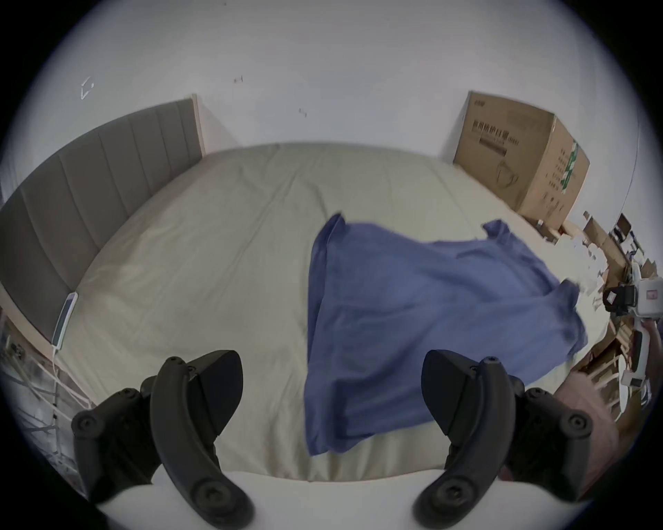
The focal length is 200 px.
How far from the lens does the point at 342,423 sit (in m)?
0.154

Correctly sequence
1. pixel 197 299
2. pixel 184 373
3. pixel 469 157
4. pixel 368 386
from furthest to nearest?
pixel 469 157
pixel 197 299
pixel 368 386
pixel 184 373

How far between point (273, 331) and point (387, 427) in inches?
6.64

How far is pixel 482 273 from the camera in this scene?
28.8 cm

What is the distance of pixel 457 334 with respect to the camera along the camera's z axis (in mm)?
214

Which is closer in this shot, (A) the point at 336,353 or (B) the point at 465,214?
(A) the point at 336,353

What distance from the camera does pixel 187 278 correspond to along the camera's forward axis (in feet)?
0.870

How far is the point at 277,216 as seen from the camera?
383 mm

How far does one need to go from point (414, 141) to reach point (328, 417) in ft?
4.099

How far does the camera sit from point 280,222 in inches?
14.59

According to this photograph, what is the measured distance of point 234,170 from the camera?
597 mm

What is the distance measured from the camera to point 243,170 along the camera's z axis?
58.7 centimetres

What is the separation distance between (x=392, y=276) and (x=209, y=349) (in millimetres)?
268

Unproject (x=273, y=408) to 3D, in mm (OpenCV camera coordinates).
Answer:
(-60, 146, 161)

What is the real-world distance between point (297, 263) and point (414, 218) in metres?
0.283

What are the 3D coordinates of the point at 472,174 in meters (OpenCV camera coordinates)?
(0.783, -0.512, 0.834)

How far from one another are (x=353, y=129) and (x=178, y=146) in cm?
88.2

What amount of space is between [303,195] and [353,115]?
0.737 metres

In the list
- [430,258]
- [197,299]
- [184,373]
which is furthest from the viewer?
[430,258]

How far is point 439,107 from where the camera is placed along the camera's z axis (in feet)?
2.468

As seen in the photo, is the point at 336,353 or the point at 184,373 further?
the point at 336,353

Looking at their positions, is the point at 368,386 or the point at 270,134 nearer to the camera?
the point at 368,386

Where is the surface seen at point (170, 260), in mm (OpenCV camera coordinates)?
(-303, -10, 288)
